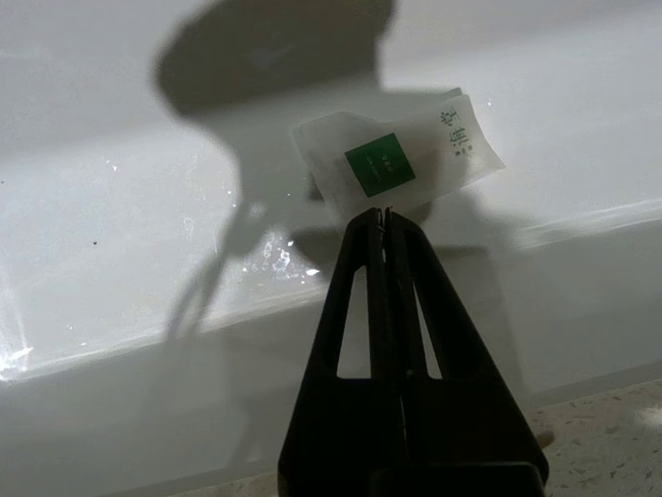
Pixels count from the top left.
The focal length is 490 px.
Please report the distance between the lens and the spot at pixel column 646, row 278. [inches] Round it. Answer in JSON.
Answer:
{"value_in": 10}
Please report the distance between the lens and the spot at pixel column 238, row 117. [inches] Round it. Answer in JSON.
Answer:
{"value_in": 10}
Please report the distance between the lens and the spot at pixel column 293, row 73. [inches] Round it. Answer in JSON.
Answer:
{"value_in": 10}
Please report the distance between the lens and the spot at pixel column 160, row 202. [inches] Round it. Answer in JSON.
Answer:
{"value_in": 11}
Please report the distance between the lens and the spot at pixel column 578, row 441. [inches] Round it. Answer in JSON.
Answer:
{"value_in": 7}
